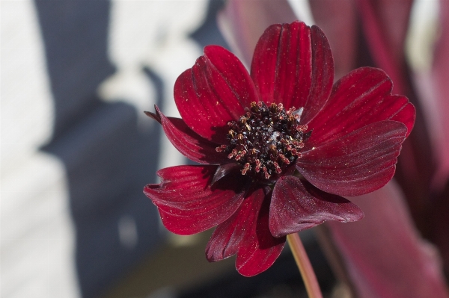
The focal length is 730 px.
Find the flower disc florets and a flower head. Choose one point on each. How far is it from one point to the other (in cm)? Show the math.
Flower disc florets: at (266, 140), depth ≈ 11.7 cm
Flower head: at (276, 145), depth ≈ 11.6 cm
Offset across the image ≈ 0.2 cm
Depth offset = 11.7 - 11.6 = 0.1 cm
Straight-line distance = sqrt(offset across the image^2 + depth offset^2) = sqrt(0.2^2 + 0.1^2) = 0.2 cm
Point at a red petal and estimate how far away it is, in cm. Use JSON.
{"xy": [355, 160], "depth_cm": 10.6}
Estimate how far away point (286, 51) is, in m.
0.113
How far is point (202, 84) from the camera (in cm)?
11.3
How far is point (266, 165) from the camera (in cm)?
11.4
